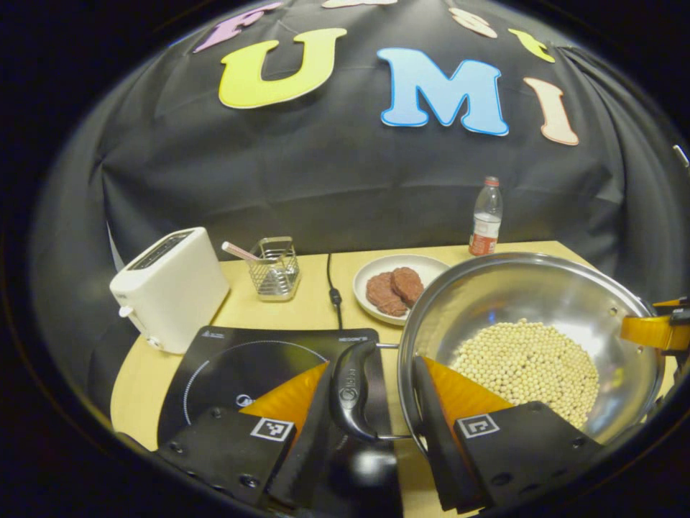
<question>Please report the distance between the lens and the induction cooktop at (248, 360).</question>
<answer>25.6 cm</answer>
<question>I'd like the distance from the camera to the pot at (528, 316).</question>
<answer>20.8 cm</answer>
<question>As seen in the photo, which lies farther from the camera: the surface at (383, 415) or the surface at (488, 252)?</question>
<answer>the surface at (488, 252)</answer>
<question>Identify the one closer to the camera: the surface at (338, 393) or the surface at (334, 263).</question>
<answer>the surface at (338, 393)</answer>
<question>Give me the direct distance from the induction cooktop at (248, 360) to the pot at (528, 316).</question>
<answer>36.5 cm</answer>
<question>Depth to the surface at (236, 171), please.</question>
<answer>49.3 cm</answer>
<question>Find out if the surface at (445, 350) is farther than 40 cm from the camera
Reply YES or NO.</question>
<answer>NO</answer>
